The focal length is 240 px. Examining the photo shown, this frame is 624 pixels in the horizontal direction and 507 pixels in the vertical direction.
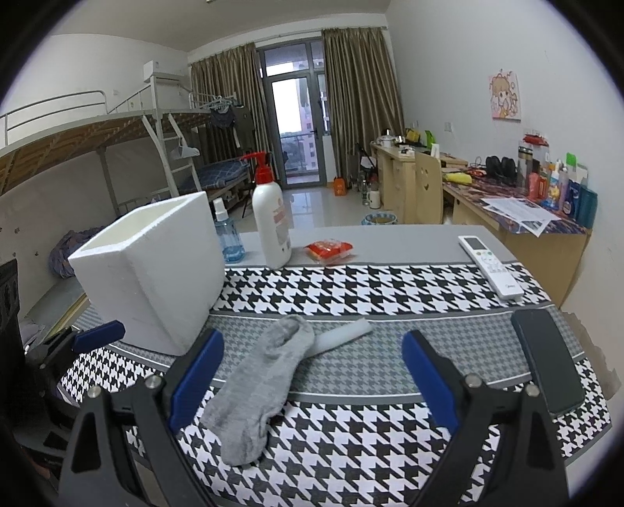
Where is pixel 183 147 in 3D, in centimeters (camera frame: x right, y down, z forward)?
(-109.0, -100.0, 162.6)

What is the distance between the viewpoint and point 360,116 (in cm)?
288.2

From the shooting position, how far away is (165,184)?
8.529ft

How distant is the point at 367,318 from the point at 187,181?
3257 mm

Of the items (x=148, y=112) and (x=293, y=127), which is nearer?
(x=148, y=112)

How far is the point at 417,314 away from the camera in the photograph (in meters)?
0.26

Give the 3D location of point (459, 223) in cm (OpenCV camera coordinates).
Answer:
(53.6, -15.5, 74.8)

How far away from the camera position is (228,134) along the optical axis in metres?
3.15

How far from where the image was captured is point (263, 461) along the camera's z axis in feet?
0.46

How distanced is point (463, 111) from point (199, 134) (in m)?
3.69

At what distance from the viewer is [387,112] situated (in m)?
2.77

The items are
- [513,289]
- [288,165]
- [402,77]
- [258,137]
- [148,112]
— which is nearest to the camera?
[513,289]

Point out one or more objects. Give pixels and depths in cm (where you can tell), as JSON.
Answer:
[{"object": "white pump bottle", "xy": [272, 226], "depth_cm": 35.2}, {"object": "grey sock", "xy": [259, 382], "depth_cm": 20.2}, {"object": "blue spray bottle", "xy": [228, 234], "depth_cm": 40.4}, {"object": "black phone", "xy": [546, 362]}, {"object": "red snack packet", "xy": [329, 249], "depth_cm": 37.8}, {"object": "white remote", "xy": [489, 269], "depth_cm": 28.7}]

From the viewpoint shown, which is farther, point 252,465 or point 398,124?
point 398,124

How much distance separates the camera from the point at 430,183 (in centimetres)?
89.7

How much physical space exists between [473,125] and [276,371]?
5.898 ft

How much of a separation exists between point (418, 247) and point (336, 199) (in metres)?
2.76

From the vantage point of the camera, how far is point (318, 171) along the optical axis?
3.57 m
